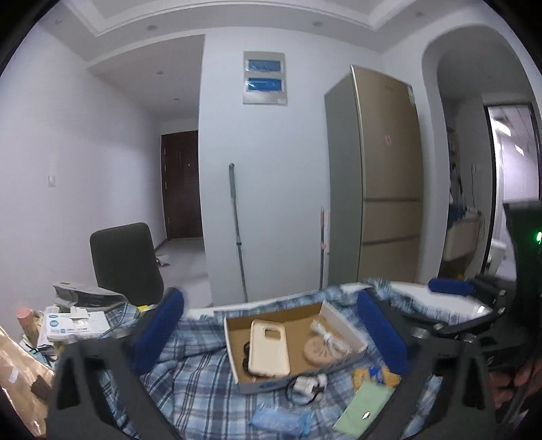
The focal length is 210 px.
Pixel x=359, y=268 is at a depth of 3.8 ft.
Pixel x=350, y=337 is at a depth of 1.2 ft.
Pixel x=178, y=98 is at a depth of 8.2 ft.
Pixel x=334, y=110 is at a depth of 4.1 ft.
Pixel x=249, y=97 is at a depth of 4.2 ft.
